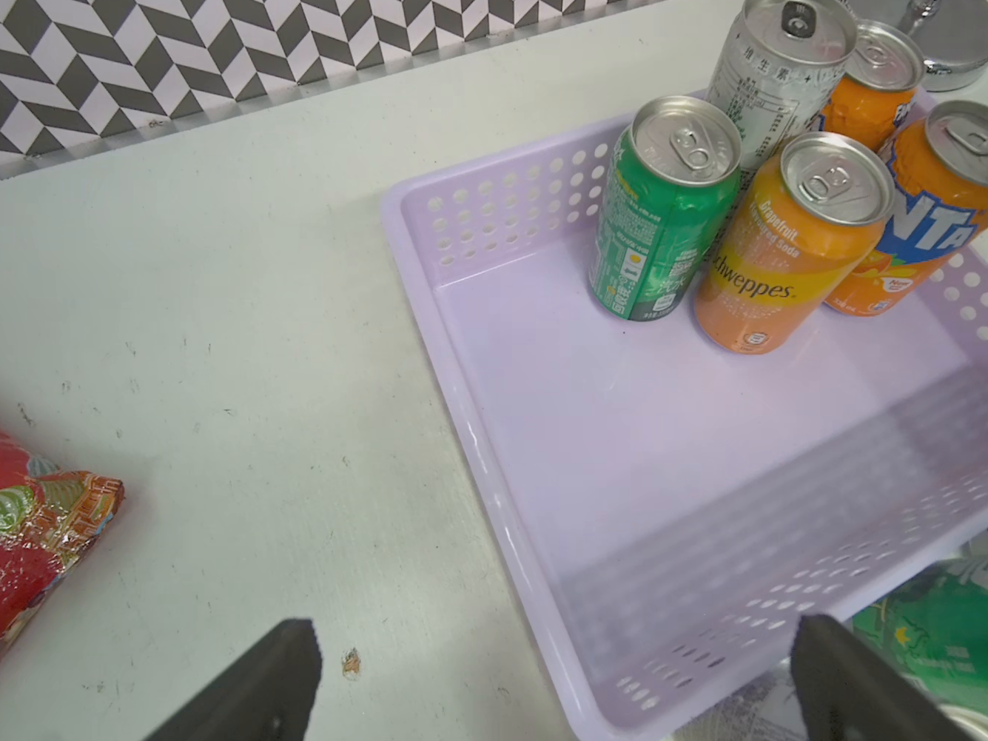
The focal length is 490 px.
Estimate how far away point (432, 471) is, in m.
0.286
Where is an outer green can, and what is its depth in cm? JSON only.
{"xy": [673, 183], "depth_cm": 23.5}
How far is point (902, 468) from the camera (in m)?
0.300
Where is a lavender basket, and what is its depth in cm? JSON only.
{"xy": [713, 492], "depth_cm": 28.9}
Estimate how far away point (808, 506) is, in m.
0.288
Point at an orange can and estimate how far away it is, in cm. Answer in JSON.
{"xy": [807, 224], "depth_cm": 23.2}
